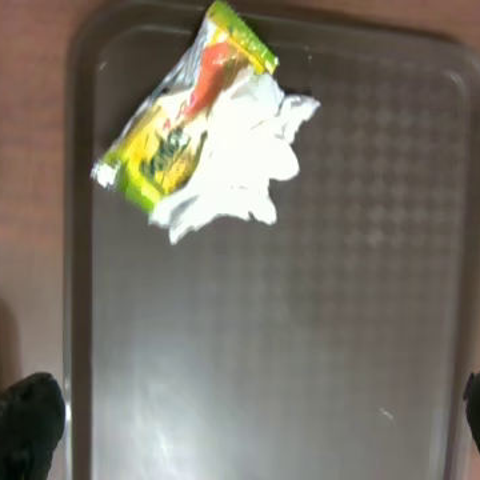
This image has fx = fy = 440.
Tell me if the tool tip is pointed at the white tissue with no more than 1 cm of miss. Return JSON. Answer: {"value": false}
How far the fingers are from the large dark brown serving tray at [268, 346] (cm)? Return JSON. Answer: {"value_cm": 21.2}
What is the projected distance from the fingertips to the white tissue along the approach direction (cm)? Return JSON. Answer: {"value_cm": 19.1}
